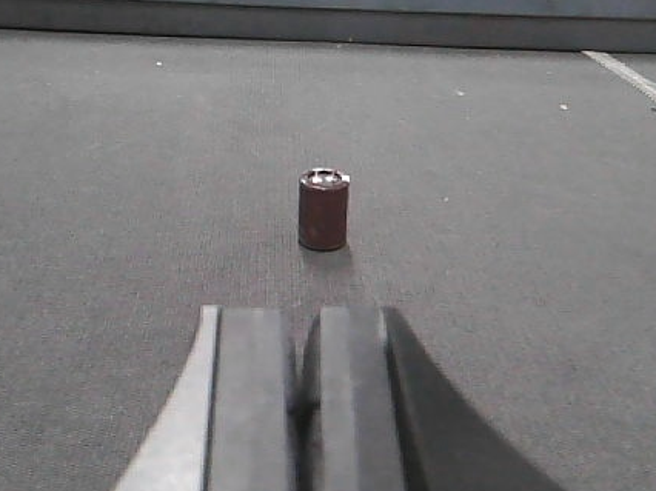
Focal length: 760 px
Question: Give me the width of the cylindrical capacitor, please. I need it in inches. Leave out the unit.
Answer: 1

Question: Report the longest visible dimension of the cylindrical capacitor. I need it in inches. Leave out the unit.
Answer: 2

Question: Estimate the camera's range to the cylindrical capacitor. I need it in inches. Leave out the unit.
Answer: 17

